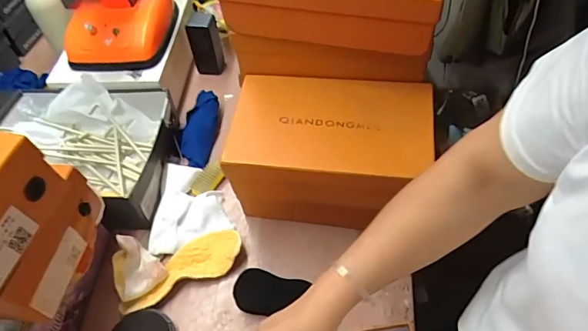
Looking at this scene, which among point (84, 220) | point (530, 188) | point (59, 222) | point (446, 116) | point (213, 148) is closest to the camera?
point (530, 188)

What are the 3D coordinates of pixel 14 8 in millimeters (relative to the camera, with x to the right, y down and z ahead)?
(-627, -353, 963)

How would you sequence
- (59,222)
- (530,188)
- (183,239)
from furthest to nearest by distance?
(183,239) > (59,222) > (530,188)

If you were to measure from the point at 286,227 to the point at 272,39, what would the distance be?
31.3 centimetres

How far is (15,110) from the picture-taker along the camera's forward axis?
83.8 centimetres

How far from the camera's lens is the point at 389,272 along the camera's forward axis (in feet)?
1.394

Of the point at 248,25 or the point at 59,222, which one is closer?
the point at 59,222

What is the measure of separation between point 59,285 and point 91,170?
313 millimetres

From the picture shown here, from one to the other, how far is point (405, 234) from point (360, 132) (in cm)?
21.7

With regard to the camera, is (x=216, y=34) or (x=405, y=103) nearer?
(x=405, y=103)

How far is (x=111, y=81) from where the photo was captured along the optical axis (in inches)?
32.03

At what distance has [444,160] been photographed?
0.419 metres

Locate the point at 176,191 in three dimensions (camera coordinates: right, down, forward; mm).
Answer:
(-204, 45, 746)

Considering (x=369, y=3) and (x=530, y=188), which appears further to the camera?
(x=369, y=3)

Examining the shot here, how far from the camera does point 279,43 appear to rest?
0.612m

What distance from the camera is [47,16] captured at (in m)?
0.904

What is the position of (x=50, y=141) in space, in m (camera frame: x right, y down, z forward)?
(-0.457, -0.046, 0.806)

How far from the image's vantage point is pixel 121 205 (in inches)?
26.90

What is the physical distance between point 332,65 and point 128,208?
0.394 metres

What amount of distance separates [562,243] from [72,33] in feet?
2.770

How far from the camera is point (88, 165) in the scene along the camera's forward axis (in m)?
0.790

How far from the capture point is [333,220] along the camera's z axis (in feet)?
2.296

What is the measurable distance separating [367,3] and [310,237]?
1.265 ft
